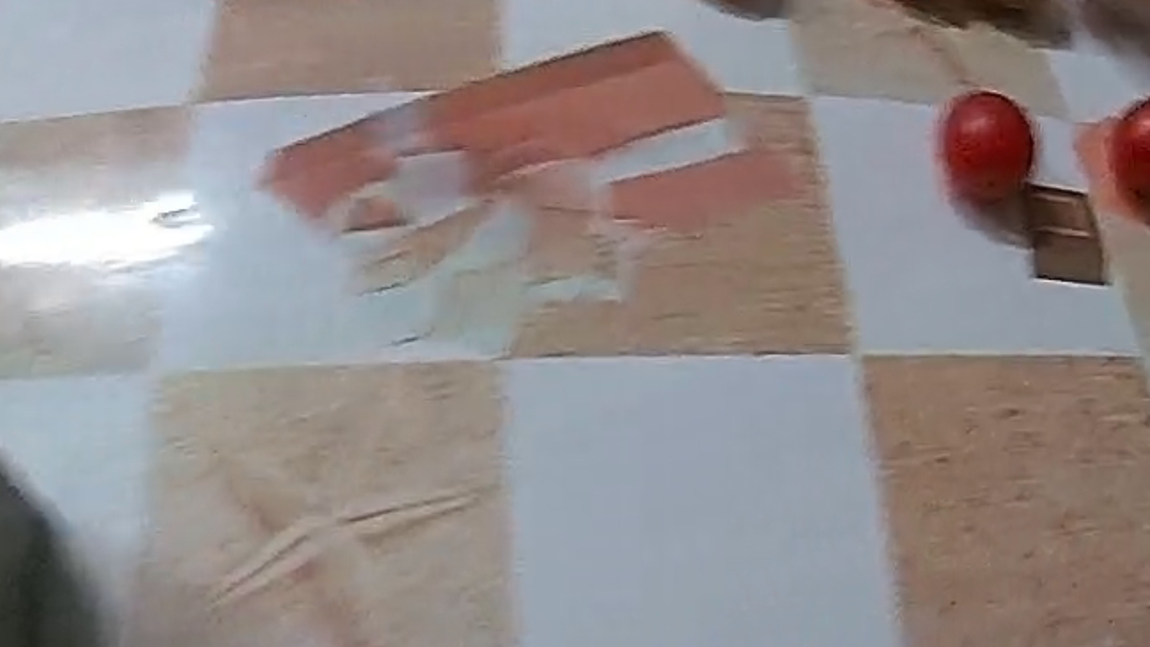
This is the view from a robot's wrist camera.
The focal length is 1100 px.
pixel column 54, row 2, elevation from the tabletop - 0 mm
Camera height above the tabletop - 175 mm
